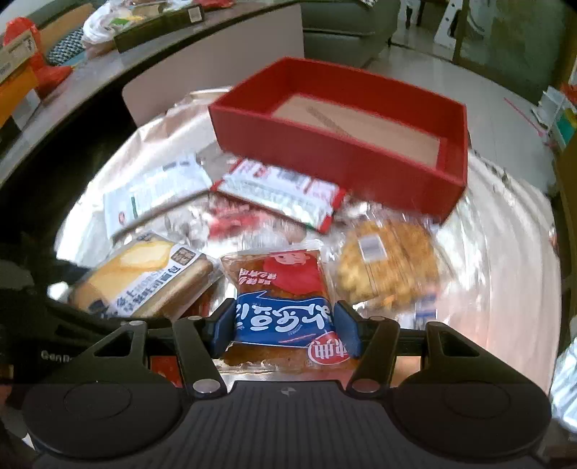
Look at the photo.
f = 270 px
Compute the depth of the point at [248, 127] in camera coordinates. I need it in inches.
10.7 inches.

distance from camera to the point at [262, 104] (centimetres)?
35.3 centimetres.

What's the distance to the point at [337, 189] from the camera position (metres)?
0.278 metres.

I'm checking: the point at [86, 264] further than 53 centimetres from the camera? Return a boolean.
False

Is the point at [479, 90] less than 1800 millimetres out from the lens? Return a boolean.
True

